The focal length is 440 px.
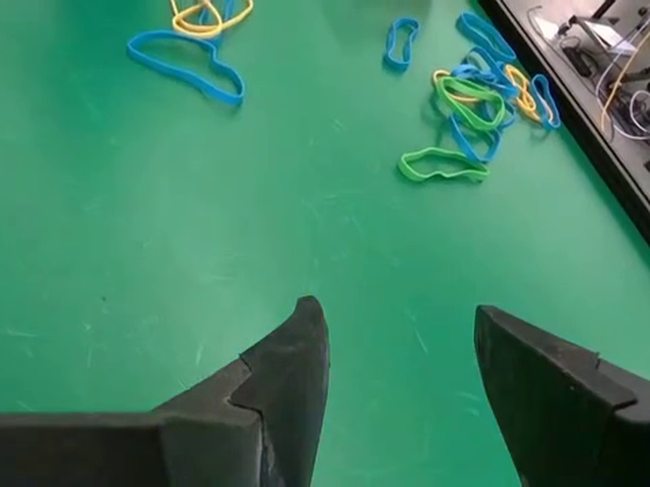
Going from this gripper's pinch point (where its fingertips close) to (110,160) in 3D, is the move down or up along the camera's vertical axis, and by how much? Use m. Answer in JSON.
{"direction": "up", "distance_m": 0.061}

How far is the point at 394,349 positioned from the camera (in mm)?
232

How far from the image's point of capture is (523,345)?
80 millimetres

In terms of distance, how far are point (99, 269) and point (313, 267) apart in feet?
0.33

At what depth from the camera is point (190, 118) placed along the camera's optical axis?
0.27 m

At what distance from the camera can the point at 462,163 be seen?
13.05 inches

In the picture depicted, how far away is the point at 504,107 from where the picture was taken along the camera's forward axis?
1.198ft

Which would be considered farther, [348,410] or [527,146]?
[527,146]

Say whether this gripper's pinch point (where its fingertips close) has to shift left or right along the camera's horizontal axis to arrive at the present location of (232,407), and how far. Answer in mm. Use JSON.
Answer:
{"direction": "left", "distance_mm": 34}

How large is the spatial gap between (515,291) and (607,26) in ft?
11.24

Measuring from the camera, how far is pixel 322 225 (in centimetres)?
25.8

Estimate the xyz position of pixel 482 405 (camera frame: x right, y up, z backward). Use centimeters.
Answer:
(8.6, -8.8, -23.2)

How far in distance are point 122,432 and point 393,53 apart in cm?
39.0

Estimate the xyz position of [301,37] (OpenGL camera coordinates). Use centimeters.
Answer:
(-1.7, 15.9, -34.1)

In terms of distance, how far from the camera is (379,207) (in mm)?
280

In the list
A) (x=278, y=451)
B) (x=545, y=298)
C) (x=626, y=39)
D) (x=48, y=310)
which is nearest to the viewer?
(x=278, y=451)

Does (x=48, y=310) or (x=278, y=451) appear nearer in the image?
(x=278, y=451)

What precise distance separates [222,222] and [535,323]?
204mm

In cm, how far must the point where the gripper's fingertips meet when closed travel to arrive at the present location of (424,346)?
14.1

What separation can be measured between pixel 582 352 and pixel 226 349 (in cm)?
16.1

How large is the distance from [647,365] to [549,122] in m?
0.23

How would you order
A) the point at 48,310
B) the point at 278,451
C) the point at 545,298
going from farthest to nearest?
the point at 545,298
the point at 48,310
the point at 278,451

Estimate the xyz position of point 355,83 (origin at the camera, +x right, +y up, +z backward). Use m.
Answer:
(0.024, 0.123, -0.336)

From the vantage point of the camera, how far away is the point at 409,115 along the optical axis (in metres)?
0.34

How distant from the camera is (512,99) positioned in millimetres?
389

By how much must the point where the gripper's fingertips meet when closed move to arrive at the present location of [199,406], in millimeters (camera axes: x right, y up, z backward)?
(-38, -3, 47)
